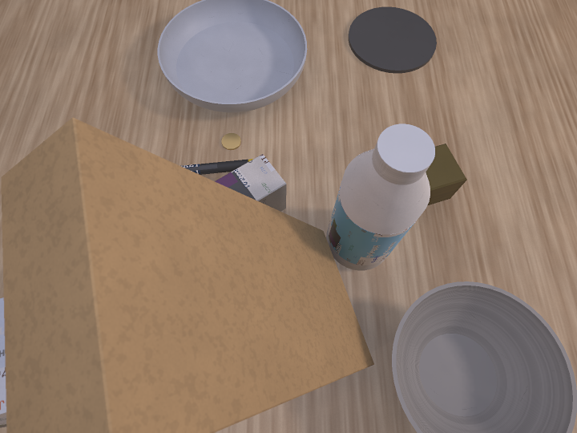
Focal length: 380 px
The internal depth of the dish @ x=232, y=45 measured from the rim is 0.023 meters.
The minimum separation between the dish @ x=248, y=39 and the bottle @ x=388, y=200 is 0.122 meters.
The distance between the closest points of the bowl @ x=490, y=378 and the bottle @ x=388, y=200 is 0.037 meters.
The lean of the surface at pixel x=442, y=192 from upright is 0 degrees.
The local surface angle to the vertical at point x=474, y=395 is 90 degrees.
